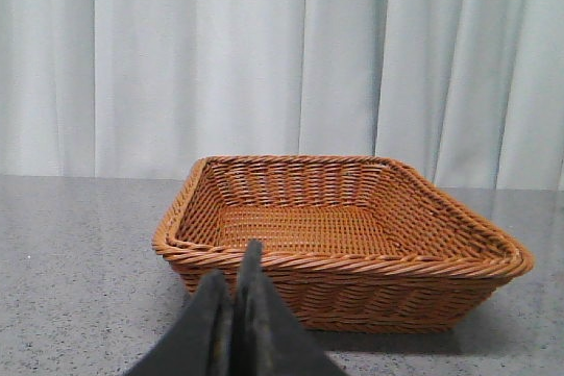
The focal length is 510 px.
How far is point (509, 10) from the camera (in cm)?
74.1
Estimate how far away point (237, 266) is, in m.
0.30
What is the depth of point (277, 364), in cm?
7.8
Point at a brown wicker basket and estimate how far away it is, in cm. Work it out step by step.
Location: (344, 264)
Edges: (155, 234), (528, 251)
Apparent span = sqrt((528 - 155)**2 + (251 - 234)**2) = 373 px
Physical span ~ 24.0 cm
Depth = focal length * physical span / apparent span = 510 * 24.0 / 373 = 32.8 cm
